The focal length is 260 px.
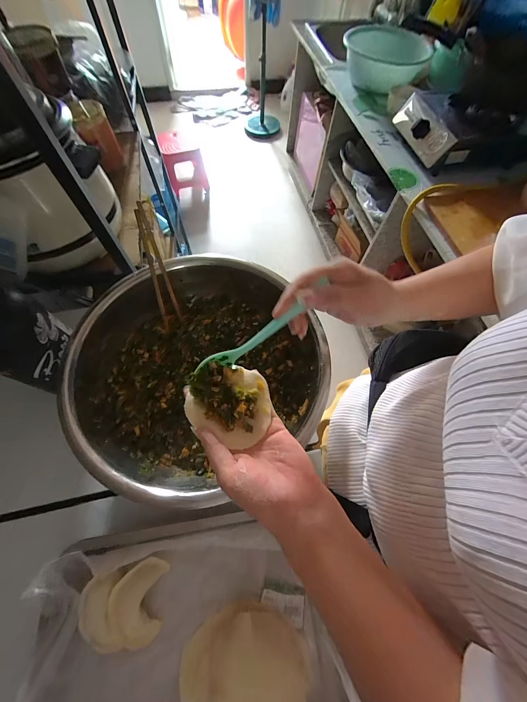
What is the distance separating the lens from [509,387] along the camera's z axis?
0.161 metres

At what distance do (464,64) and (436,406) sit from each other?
43.49 inches

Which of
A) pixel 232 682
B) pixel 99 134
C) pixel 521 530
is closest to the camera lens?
pixel 521 530

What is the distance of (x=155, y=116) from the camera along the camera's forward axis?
6.170 feet

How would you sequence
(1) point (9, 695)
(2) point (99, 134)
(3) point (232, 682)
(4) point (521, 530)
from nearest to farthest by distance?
(4) point (521, 530) < (3) point (232, 682) < (1) point (9, 695) < (2) point (99, 134)

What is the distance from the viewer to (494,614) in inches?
5.98

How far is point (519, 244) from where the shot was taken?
26.2 centimetres

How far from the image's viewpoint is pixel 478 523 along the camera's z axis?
0.475 feet

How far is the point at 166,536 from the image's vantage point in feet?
1.084

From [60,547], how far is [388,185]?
164.8 cm

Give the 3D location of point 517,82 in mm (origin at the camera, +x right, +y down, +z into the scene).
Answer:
(725, -771, 736)

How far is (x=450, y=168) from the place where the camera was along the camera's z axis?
32.50 inches

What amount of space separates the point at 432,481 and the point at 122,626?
0.385 metres

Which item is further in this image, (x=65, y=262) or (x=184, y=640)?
(x=65, y=262)

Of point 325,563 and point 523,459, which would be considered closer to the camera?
point 523,459

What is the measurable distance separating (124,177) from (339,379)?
2.489ft

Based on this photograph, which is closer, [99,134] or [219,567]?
[219,567]

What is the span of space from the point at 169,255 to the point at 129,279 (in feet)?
2.370

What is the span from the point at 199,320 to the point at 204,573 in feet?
1.207

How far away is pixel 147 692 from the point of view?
1.011 feet

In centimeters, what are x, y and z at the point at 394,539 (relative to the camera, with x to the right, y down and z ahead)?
(11.9, 17.2, 24.4)

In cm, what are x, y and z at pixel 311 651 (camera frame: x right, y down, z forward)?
(5.7, 36.4, 32.5)

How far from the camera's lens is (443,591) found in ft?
0.702
